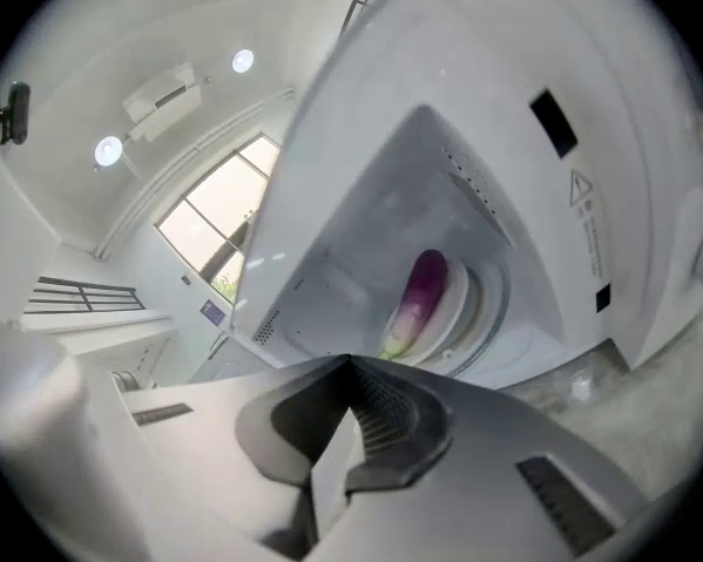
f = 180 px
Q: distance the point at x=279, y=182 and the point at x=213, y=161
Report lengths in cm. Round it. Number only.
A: 496
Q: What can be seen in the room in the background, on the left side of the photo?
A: There are round ceiling lights, a large window with dark frames, and a dark railing.
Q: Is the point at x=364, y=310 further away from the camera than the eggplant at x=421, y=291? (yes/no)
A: yes
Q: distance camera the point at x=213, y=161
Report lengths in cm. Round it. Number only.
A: 291
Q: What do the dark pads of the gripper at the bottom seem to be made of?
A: They seem to be made of black rubber or a soft plastic.
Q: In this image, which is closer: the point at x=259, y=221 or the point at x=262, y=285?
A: point at x=259, y=221
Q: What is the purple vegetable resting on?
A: It is resting on a white plate inside the open microwave.
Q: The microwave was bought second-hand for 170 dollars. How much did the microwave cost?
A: 170 dollars
